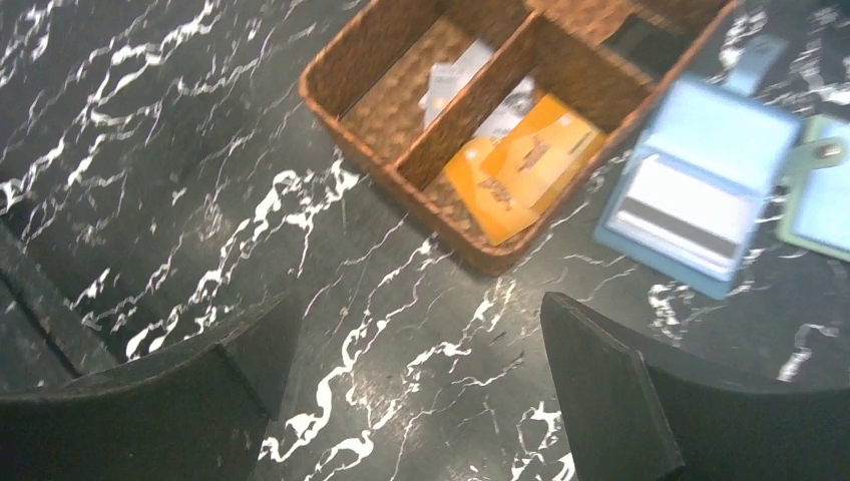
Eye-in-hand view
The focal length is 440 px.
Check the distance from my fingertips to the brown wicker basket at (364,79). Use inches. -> 10.3in
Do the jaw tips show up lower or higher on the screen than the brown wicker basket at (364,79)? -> lower
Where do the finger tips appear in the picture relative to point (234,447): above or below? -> above
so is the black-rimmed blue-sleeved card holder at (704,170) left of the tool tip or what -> no
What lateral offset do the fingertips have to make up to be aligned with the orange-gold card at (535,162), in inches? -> right: 3.6in
